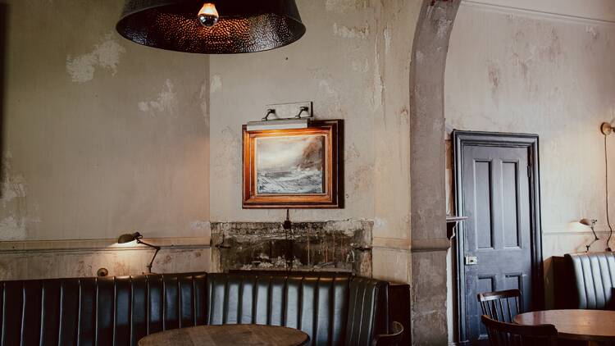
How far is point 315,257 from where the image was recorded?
5188 millimetres

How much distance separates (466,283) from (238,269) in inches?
97.3

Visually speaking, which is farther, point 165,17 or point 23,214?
point 23,214

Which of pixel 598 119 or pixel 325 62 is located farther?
pixel 598 119

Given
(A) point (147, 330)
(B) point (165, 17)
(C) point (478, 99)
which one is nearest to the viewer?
(B) point (165, 17)

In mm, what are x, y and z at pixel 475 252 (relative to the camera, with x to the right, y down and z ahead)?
(1779, 840, 6297)

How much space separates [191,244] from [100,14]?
7.23 ft

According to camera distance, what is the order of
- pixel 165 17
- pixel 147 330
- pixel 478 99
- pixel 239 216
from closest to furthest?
1. pixel 165 17
2. pixel 147 330
3. pixel 239 216
4. pixel 478 99

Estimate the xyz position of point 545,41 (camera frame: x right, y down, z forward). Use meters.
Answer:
(2.73, -1.51, 6.80)

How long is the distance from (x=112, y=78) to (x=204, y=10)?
3.15 meters

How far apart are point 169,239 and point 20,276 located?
123 centimetres

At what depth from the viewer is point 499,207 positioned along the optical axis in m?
6.48

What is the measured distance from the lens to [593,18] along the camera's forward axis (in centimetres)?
705

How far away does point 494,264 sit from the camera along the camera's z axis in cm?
641

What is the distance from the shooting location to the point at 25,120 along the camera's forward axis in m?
5.00

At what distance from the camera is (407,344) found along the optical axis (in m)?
4.54

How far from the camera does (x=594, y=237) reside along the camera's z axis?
6992 millimetres

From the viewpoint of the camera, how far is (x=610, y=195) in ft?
23.3

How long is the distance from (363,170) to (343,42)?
3.78ft

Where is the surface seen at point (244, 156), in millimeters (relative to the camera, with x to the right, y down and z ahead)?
(-567, -152, 5359)

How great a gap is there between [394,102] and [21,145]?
313 cm

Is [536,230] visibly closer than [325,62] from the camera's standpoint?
No

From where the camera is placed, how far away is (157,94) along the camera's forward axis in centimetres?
541
